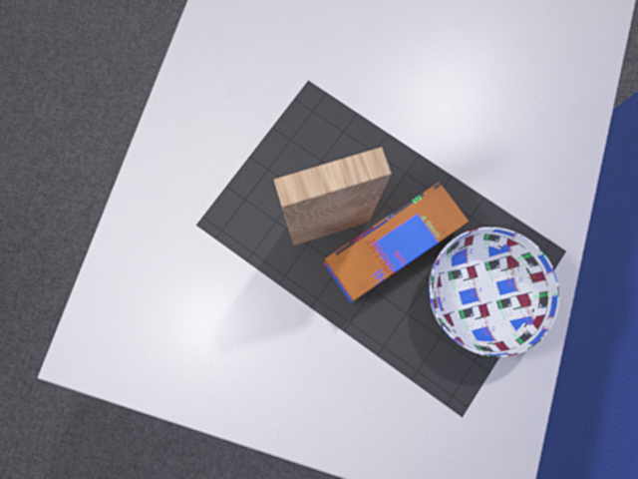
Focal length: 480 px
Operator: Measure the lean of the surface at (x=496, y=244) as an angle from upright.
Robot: approximately 39°
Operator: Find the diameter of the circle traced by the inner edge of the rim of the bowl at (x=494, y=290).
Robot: approximately 0.16 m
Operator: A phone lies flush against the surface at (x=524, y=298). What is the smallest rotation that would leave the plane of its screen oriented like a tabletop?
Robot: approximately 41°
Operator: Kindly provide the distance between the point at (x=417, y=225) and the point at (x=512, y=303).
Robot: approximately 0.17 m
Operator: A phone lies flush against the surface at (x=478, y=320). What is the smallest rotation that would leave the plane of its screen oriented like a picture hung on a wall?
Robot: approximately 90°
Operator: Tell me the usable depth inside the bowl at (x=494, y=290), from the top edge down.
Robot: approximately 0.05 m
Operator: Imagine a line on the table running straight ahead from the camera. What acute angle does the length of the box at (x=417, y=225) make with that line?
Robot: approximately 55°
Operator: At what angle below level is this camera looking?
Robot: approximately 80°
